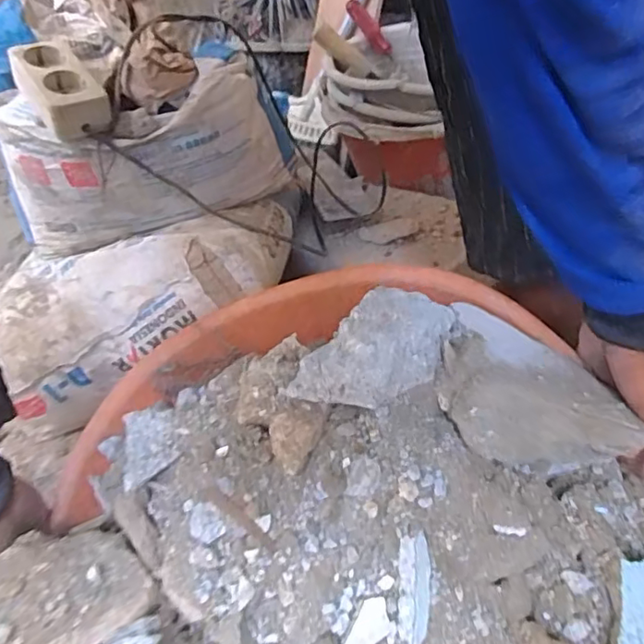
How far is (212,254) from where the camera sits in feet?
1.922

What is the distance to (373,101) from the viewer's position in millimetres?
810

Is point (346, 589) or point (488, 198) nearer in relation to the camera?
point (346, 589)

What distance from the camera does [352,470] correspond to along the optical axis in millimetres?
367

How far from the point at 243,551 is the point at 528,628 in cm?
16.8

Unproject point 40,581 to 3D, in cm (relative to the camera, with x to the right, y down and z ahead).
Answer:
(-16.3, 15.1, 37.0)

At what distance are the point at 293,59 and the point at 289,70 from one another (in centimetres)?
2.2

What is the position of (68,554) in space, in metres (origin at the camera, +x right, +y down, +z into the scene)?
(-0.152, 0.141, 0.381)

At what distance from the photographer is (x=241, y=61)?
636 mm

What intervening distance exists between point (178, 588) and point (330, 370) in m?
0.153

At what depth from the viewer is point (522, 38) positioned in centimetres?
24.4

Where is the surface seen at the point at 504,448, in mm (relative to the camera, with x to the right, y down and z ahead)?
(115, 78, 357)

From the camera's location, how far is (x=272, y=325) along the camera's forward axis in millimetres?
550

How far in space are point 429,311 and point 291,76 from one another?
898mm

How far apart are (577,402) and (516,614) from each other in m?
0.131

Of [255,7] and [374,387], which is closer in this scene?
[374,387]

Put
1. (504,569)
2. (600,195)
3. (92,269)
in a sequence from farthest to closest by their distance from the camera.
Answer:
(92,269)
(504,569)
(600,195)

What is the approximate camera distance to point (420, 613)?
329mm

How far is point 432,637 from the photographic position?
1.085 ft

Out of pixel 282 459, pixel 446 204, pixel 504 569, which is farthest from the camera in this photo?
pixel 446 204

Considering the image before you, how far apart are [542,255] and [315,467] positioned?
0.878 ft

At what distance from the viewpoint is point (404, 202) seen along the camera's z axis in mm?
826
